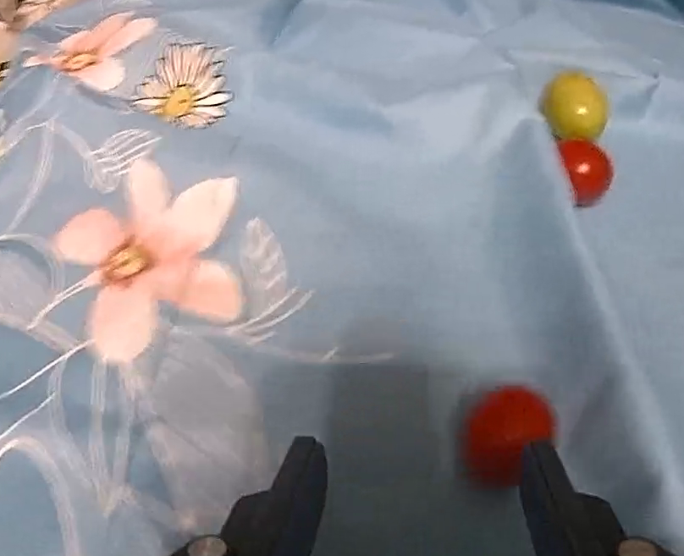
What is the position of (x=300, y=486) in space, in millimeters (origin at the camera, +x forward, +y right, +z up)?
(98, -9, -41)

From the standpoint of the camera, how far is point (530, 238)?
0.575ft

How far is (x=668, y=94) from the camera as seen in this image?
0.263 meters

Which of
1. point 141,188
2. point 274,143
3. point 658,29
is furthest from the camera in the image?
point 658,29

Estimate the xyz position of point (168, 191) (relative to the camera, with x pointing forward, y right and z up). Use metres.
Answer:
(0.205, -0.073, 0.036)

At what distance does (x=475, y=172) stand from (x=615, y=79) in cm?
13.9

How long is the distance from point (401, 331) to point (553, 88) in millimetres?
170

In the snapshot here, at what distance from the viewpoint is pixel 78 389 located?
0.147 metres

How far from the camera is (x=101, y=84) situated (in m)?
0.271

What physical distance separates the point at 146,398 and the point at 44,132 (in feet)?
0.539

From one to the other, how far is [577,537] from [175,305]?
142mm

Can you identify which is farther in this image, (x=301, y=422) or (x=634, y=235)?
(x=634, y=235)

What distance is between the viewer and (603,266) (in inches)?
7.58

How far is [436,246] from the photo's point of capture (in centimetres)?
19.3

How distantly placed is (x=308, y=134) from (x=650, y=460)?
19.5 cm

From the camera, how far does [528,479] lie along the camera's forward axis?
10.1 cm

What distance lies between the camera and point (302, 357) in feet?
0.527

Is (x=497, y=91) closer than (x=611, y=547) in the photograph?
No

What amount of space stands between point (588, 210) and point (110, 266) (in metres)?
0.204

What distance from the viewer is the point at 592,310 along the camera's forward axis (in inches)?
5.64

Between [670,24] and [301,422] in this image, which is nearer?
[301,422]

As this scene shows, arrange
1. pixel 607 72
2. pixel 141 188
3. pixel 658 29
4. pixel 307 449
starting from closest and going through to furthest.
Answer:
pixel 307 449, pixel 141 188, pixel 607 72, pixel 658 29

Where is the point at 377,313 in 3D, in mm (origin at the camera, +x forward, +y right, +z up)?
(172, 12, -12)
